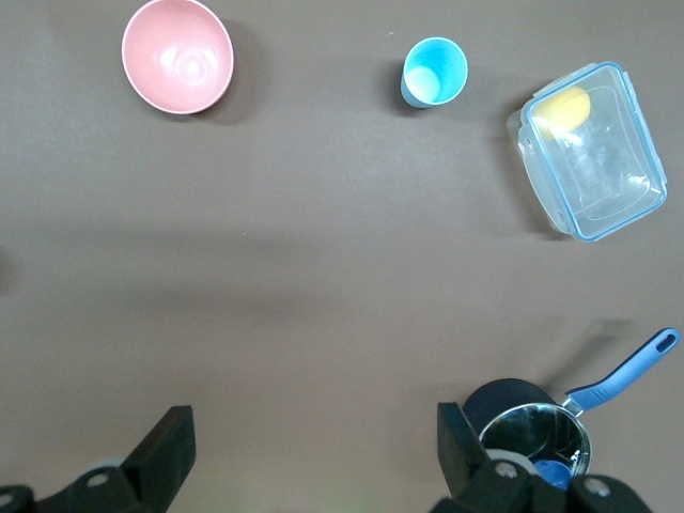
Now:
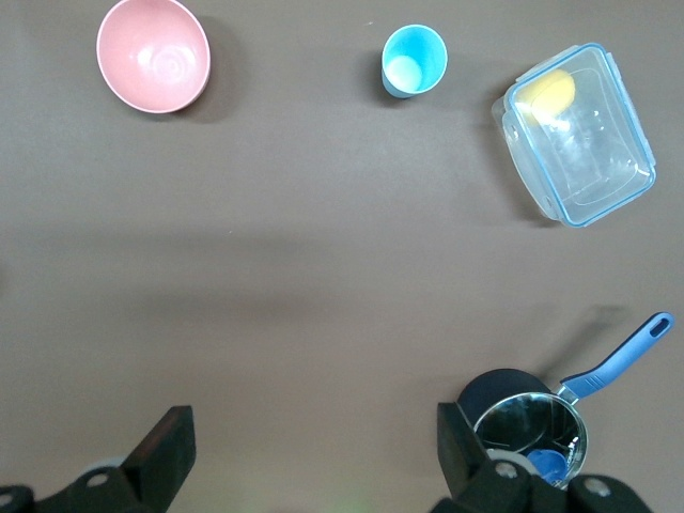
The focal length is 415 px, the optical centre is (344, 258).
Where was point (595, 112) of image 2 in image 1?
[610, 129]
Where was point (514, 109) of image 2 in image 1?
[531, 123]
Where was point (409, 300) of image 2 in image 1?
[419, 308]
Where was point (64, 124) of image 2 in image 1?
[84, 121]
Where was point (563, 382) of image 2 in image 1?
[569, 393]
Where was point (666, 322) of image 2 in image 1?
[672, 338]
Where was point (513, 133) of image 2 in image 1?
[528, 146]
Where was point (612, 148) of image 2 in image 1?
[625, 165]
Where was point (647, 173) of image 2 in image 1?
[658, 191]
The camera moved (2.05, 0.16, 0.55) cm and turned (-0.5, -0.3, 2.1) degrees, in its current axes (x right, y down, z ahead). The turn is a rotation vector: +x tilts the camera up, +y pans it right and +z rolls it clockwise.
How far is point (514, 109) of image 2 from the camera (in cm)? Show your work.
In image 1: (531, 123)
Lens distortion: small
Corrected for the turn = (531, 123) rotated by (0.5, 0.3, -2.1) degrees = (529, 112)
Parallax in x = 529 - 514 = 15 px
Pixels from centre = 529 - 344 = 185 px
Depth = (focal length · move right - pixels from centre · move ahead) / parallax = (415 · 2.05 - 185 · 0.55) / 15 = (850.75 - 101.75) / 15 = 749 / 15 = 49.9 cm
